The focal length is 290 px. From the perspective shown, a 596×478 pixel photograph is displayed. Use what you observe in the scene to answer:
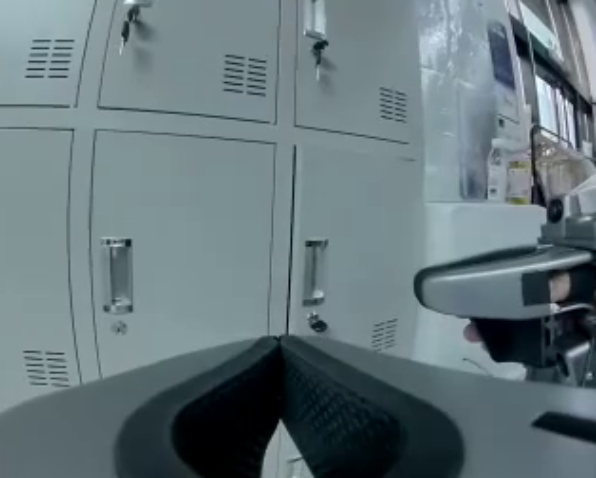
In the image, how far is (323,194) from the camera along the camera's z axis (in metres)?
0.469

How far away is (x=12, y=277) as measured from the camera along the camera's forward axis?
0.288m

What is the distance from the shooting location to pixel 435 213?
0.566m

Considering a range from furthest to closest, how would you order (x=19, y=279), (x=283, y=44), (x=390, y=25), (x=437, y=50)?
1. (x=437, y=50)
2. (x=390, y=25)
3. (x=283, y=44)
4. (x=19, y=279)

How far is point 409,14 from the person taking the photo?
50.6 centimetres

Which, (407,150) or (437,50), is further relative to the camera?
(437,50)

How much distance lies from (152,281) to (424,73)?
756 millimetres

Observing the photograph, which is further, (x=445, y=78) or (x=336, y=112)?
(x=445, y=78)

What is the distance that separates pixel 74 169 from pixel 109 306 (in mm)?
196

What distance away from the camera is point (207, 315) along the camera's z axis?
1.366 feet

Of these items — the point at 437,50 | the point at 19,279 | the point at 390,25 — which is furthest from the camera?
the point at 437,50

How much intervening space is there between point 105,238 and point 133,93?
0.205 metres

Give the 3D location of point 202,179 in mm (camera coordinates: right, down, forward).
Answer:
(-136, -84, 385)

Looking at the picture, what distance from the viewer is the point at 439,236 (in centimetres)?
56.5

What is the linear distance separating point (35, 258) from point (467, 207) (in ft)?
2.492

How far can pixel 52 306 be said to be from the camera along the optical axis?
0.318 m

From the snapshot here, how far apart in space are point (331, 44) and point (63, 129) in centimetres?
45.3

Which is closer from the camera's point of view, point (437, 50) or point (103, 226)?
point (103, 226)

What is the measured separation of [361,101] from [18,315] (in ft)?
2.144

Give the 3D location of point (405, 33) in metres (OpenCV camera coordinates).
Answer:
(0.240, -0.432, 0.506)

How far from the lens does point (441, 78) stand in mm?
655

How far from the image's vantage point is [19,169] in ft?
0.902

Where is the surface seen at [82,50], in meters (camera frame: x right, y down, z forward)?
(-0.299, -0.258, 0.282)
